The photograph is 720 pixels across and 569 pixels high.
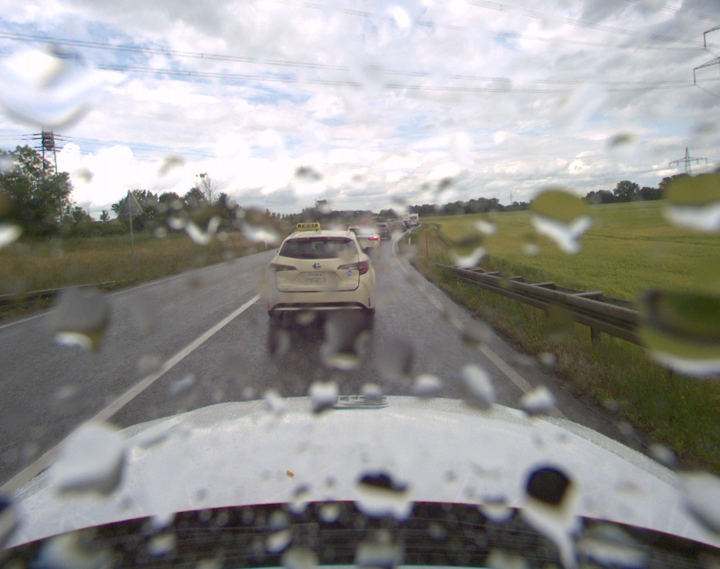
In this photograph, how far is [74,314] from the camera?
8514 mm

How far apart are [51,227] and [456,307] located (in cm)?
6367

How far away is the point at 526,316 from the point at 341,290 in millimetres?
2771

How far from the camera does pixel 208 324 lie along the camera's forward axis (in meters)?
7.19

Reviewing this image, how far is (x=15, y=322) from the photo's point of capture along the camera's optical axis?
766 cm

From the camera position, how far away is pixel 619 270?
17.2 m

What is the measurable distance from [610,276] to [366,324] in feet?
40.2

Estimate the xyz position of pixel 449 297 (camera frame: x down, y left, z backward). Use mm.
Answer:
(224, -1812, -9584)

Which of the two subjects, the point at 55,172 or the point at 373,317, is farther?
the point at 55,172

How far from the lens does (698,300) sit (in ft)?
36.5

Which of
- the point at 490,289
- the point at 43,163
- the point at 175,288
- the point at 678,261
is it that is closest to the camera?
the point at 490,289

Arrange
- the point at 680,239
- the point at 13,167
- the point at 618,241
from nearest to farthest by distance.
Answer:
the point at 680,239 < the point at 618,241 < the point at 13,167

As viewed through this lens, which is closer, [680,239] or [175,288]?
[175,288]

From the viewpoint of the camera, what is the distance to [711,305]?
1055 cm

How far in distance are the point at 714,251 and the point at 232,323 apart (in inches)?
895

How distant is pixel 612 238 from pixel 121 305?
34.8 metres

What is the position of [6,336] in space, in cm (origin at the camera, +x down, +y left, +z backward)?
(73, 520, -669)

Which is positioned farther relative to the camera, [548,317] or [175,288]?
[175,288]

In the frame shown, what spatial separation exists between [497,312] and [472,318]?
395mm

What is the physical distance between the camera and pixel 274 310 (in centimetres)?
674

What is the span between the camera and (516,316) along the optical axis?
6.85 m

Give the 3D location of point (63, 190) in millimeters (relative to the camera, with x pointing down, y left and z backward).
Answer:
(-12383, 39594, -58409)

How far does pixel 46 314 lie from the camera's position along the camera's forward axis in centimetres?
831
